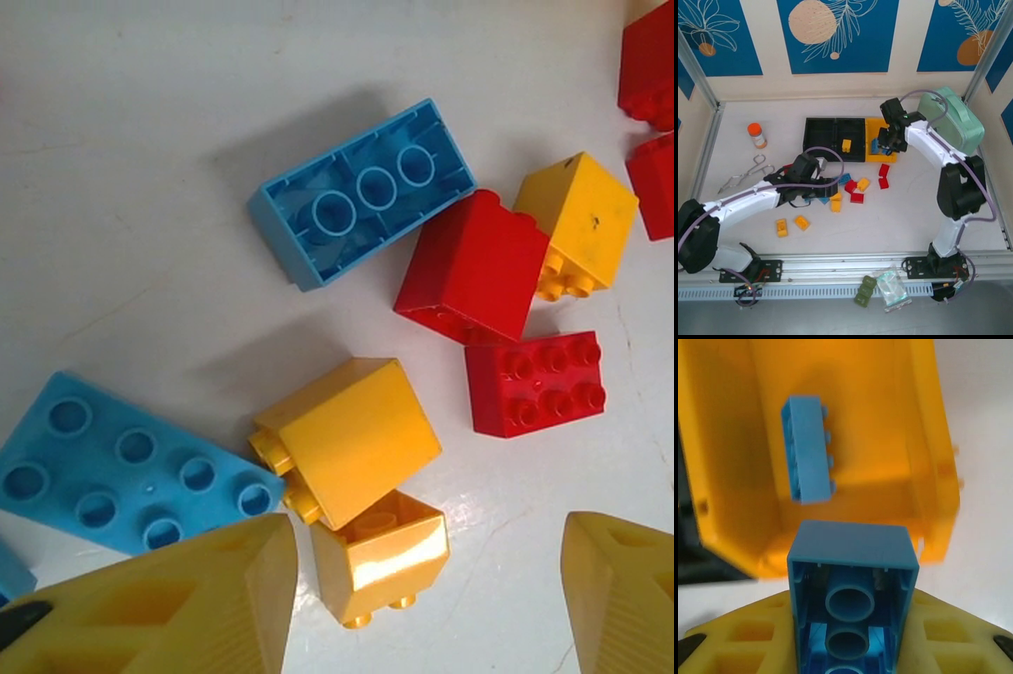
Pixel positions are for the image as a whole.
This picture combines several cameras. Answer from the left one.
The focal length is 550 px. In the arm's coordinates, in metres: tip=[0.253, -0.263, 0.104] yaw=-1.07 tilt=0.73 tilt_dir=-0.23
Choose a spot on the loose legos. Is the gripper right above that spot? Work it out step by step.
Loose legos: pixel (468, 267)
Spot straight below the gripper: (316, 486)
Gap right in the image: about 0.047 m
Gap up in the image: about 0.060 m
Image right, in the arm's axes = (cos(yaw), sin(yaw)) = (cos(-1.07), sin(-1.07)) = (0.480, -0.877)
Image up, in the arm's axes = (-sin(yaw), cos(yaw)) = (0.877, 0.480)
Move = gap right * image right + gap up * image up = 0.047 * (0.480, -0.877) + 0.060 * (0.877, 0.480) = (0.075, -0.012) m
Goal = tip + move = (0.253, -0.263) + (0.075, -0.012) = (0.328, -0.275) m
Distance to move = sqrt(0.075^2 + (-0.012)^2) = 0.076 m
Lined up (within 0.02 m)? 0.076 >= 0.02, so no
